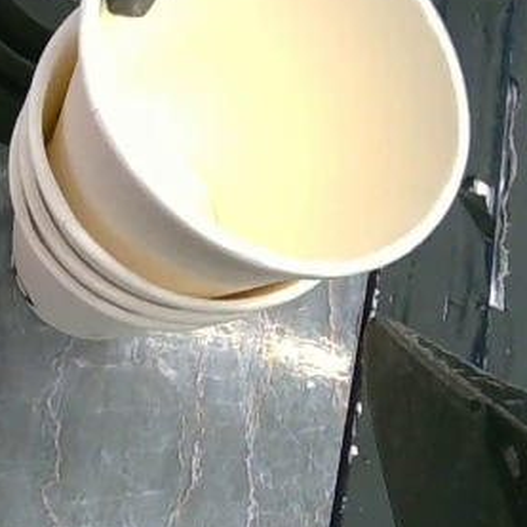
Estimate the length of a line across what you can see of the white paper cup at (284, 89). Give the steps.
Physical span: about 9.5 cm
Edges: (73, 208), (431, 7)
Span in pixels = sqrt((431 - 73)^2 + (208 - 7)^2) = 411 px
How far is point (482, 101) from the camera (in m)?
0.400
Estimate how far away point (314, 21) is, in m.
0.186
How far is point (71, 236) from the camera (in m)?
0.168
